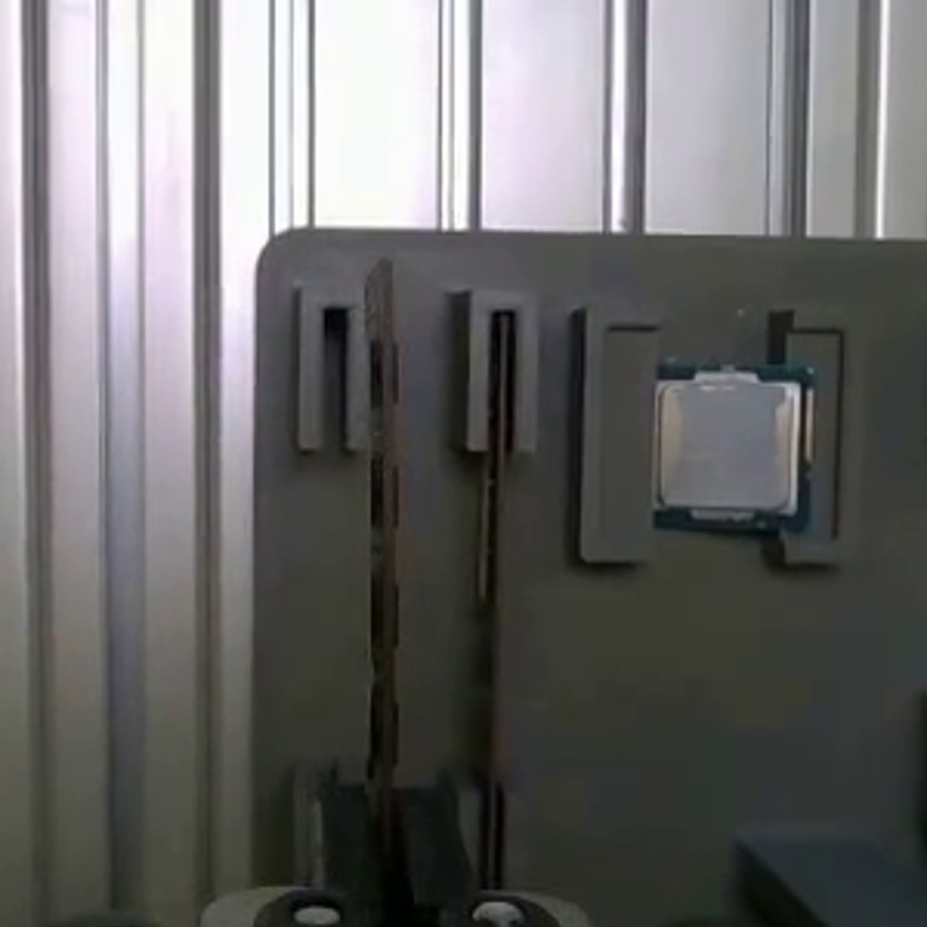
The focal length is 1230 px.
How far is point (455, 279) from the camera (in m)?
0.278
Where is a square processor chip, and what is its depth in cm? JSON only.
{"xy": [733, 424], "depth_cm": 27.3}
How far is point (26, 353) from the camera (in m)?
0.284
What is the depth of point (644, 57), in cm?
28.6
